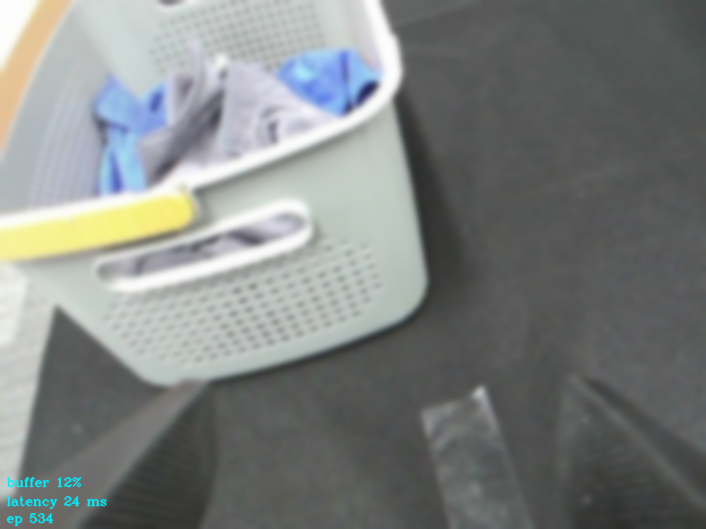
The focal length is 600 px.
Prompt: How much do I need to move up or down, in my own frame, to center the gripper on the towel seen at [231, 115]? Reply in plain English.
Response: Just 0.6 in up.

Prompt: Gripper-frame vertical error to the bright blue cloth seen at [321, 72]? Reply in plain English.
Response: Moving 1.7 in up aligns it.

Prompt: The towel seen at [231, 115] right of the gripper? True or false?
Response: false

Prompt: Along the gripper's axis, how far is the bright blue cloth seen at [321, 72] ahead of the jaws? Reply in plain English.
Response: Close to 17.2 in.

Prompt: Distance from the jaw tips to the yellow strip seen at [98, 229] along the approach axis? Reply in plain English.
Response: 7.3 in along the approach axis.

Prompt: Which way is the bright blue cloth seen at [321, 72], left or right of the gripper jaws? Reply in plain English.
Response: Left, I think.

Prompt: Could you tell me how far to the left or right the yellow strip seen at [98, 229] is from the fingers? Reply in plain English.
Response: 5.5 in to the left, approximately.

